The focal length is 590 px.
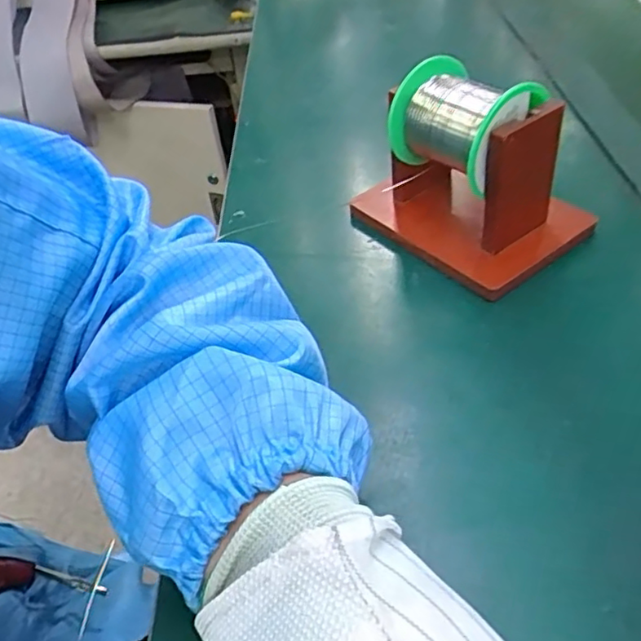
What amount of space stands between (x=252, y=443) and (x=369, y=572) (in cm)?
6.2

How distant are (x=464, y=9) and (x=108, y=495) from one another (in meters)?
0.78

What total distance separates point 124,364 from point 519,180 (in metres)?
0.24

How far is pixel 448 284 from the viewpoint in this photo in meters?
0.37

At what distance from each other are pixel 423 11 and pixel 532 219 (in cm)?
56.9

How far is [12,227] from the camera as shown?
23.6cm

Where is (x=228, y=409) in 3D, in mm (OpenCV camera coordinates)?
(-32, 32, 209)

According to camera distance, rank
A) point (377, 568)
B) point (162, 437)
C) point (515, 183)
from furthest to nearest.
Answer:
point (515, 183)
point (162, 437)
point (377, 568)

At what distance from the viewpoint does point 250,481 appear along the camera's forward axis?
0.632ft

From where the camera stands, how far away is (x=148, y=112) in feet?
3.39

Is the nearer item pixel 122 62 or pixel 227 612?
pixel 227 612

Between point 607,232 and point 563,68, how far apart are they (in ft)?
1.25

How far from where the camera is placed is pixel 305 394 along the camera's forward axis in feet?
0.70

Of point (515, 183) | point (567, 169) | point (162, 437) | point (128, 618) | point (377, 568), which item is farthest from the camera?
point (567, 169)

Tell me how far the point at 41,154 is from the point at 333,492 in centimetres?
22.2

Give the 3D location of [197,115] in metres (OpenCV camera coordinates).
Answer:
(-0.214, -0.357, 1.029)

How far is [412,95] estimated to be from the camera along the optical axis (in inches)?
14.83

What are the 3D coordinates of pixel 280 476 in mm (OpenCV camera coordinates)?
(-13, 51, 193)

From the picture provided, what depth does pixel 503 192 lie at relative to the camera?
34.6cm

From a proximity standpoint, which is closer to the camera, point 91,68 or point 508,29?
point 508,29

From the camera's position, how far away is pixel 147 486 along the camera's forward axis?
0.20 m

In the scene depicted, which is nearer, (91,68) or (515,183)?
(515,183)

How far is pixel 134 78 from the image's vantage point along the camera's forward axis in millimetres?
1031
